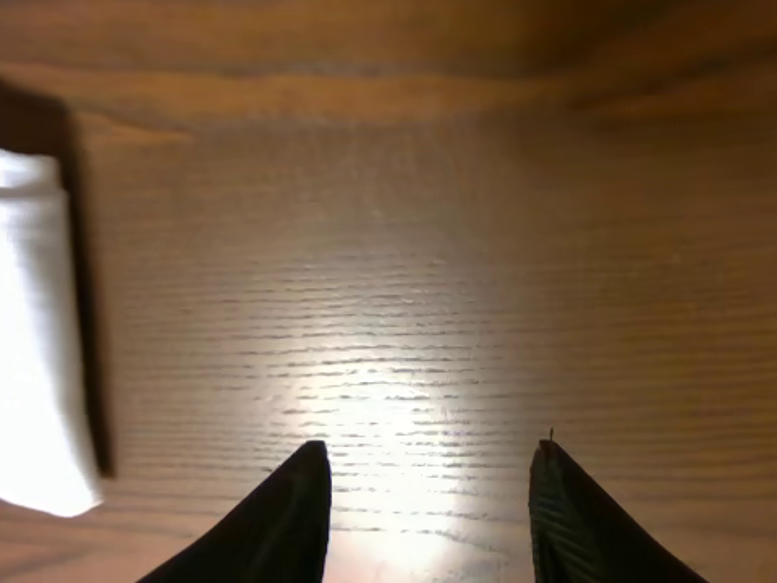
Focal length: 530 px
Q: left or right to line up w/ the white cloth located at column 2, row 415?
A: Should be left.
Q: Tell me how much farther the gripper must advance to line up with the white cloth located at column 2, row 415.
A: The white cloth located at column 2, row 415 is 0.103 m ahead.
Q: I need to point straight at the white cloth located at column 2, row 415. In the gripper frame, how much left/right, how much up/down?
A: The gripper should go 0.180 m to the left and 0.067 m down.
